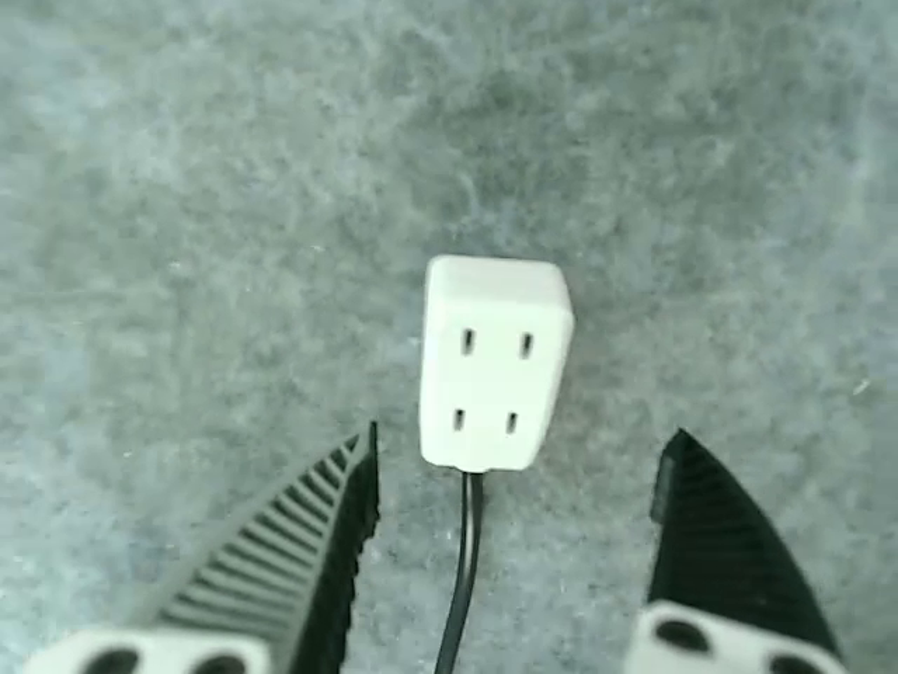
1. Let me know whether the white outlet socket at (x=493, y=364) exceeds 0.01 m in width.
yes
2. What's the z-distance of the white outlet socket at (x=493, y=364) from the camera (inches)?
5.3 in
